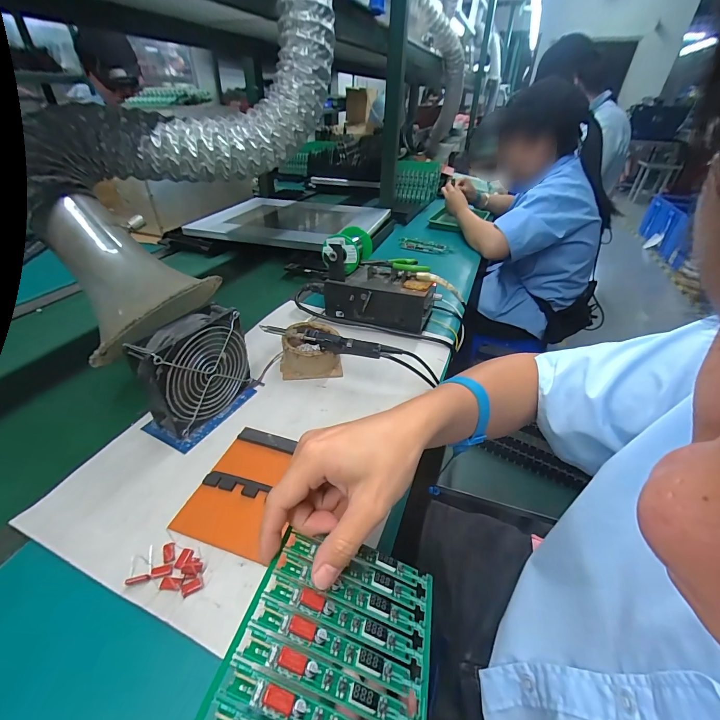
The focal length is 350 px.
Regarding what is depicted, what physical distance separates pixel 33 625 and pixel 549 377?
0.497 m

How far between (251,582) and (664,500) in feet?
1.029

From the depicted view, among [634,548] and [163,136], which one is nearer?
[634,548]

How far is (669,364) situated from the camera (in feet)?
0.901

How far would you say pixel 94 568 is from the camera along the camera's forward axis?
0.295m

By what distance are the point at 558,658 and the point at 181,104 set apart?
128.0 centimetres

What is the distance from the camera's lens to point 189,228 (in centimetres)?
88.3

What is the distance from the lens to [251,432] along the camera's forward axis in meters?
0.416

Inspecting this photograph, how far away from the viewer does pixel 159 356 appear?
34.1 centimetres

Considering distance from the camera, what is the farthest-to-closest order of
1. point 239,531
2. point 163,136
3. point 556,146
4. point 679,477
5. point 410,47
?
point 556,146, point 410,47, point 163,136, point 239,531, point 679,477

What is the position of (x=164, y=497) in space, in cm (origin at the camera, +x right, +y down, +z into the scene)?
(-19.5, 13.7, 34.8)

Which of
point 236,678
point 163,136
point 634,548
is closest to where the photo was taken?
point 236,678

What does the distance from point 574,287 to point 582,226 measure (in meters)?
0.184

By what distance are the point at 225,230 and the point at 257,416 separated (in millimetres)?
631

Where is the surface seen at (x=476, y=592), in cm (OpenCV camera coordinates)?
(15.6, 31.0, 46.6)

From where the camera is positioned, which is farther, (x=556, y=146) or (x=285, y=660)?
(x=556, y=146)

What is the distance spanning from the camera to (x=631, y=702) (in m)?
0.236

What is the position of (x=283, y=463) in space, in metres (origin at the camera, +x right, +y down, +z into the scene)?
(-0.084, 0.113, 0.383)

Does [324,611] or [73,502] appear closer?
[324,611]

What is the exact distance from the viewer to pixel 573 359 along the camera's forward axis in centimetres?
35.7

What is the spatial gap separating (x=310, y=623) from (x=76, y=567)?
0.727 ft

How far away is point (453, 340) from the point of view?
59.5 centimetres

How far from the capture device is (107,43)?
3.393ft
